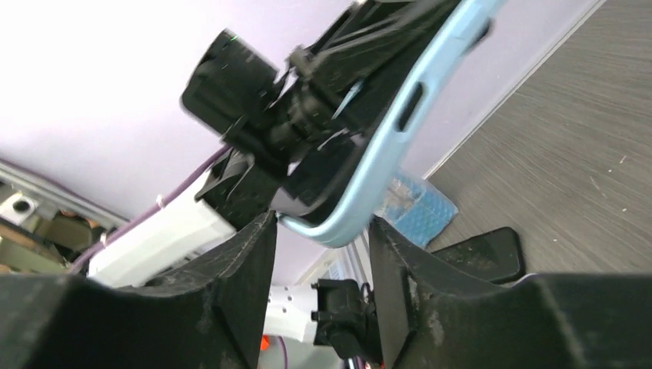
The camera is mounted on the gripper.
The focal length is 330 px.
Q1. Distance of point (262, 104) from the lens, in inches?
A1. 10 in

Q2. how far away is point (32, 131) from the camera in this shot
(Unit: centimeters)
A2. 59 cm

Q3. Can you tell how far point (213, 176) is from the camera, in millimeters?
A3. 311 mm

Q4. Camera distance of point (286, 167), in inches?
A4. 12 in

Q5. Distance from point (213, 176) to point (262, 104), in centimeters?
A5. 9 cm

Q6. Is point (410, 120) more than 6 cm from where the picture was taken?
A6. Yep

